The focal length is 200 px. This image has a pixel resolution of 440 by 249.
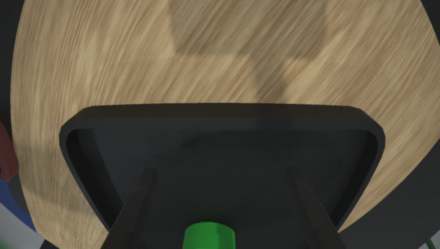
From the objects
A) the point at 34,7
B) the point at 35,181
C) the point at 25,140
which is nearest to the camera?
the point at 34,7

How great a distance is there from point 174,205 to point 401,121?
0.173 meters

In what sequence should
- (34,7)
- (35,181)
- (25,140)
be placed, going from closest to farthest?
1. (34,7)
2. (25,140)
3. (35,181)

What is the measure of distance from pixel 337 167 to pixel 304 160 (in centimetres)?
2.8

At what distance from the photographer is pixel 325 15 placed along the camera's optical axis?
0.072 meters

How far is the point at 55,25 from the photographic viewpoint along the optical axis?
0.073m

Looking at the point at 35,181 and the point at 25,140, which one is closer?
the point at 25,140

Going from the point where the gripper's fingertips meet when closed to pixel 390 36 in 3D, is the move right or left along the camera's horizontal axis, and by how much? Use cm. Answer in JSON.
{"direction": "right", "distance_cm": 9.3}

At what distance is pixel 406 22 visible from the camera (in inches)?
2.59

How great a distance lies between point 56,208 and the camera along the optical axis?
0.159 m

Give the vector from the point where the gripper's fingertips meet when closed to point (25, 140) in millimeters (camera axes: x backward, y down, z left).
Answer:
(-14, -13, 172)

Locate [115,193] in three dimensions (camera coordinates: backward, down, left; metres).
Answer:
(-0.128, 0.052, 0.079)

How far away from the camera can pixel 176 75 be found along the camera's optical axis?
0.292ft

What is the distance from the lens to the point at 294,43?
0.262 feet

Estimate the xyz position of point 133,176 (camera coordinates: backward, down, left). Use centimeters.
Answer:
(-11.7, 3.4, 5.6)

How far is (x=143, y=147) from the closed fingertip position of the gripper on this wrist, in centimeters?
4.6

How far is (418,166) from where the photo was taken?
11.9 cm

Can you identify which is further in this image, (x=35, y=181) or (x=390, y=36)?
(x=35, y=181)

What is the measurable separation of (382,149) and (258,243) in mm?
130

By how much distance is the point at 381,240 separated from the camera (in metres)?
0.192

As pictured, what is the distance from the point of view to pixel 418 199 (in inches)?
5.83

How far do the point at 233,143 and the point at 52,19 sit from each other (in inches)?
5.00

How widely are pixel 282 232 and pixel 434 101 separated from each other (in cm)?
16.8

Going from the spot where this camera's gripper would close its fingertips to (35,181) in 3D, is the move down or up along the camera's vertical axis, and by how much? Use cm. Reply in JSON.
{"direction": "down", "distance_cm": 3.5}

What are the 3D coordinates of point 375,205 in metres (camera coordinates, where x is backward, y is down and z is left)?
(-0.142, 0.081, -0.156)

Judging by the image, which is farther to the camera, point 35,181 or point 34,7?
point 35,181

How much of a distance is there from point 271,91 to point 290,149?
3.5cm
